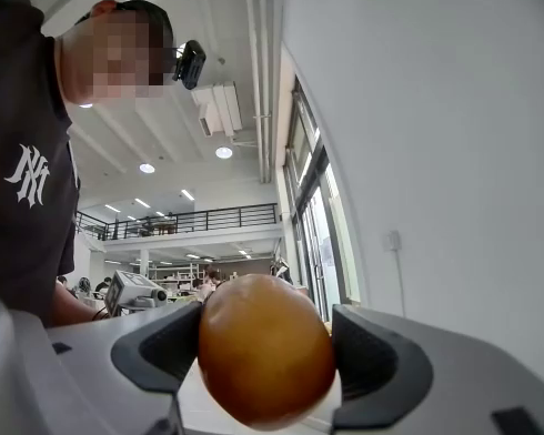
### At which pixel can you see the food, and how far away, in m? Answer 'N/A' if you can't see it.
<264, 352>, 0.07 m

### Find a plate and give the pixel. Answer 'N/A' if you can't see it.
N/A

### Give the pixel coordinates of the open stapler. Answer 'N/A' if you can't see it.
N/A

